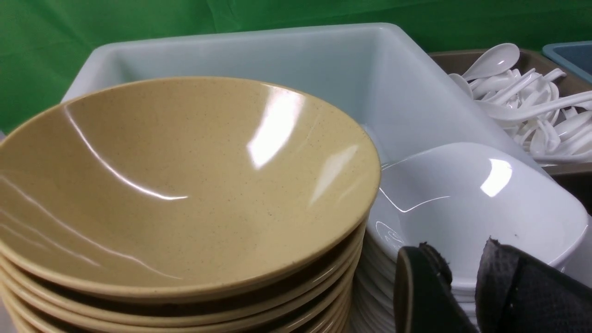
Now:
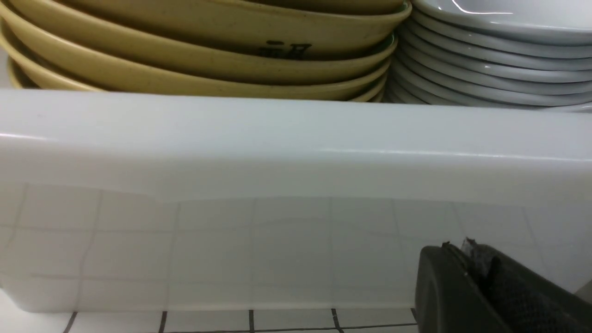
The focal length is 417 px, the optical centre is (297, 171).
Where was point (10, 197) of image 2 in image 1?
out of view
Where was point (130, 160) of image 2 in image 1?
out of view
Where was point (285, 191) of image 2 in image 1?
out of view
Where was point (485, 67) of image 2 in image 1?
hidden
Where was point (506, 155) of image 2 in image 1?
out of view
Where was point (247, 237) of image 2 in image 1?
out of view
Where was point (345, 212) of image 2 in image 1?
out of view
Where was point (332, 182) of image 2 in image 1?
out of view
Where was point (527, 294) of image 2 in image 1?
on the gripper
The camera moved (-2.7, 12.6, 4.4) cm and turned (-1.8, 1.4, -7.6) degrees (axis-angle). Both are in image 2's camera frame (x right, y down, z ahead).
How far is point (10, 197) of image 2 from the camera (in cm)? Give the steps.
Match in image 1: out of view, so can't triangulate
Depth by eye ≈ 15.7 cm
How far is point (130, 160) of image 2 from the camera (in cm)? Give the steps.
Match in image 1: out of view, so can't triangulate
Depth by eye ≈ 12.4 cm
